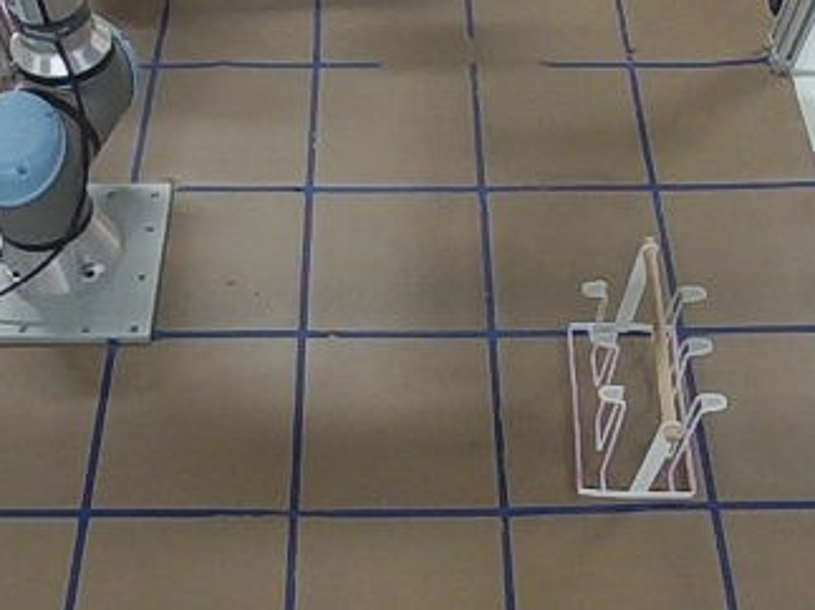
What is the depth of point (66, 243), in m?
1.12
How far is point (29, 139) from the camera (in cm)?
102.8
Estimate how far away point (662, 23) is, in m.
1.47
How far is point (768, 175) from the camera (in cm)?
130.6
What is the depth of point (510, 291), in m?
1.21
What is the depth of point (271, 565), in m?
1.03
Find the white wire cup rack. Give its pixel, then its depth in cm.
(634, 412), 111.8 cm
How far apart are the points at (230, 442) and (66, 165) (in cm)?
36.8
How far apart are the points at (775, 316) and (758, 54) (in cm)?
47.8
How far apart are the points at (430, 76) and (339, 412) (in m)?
0.58
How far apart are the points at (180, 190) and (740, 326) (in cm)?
77.2
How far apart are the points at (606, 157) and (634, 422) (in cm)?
42.5
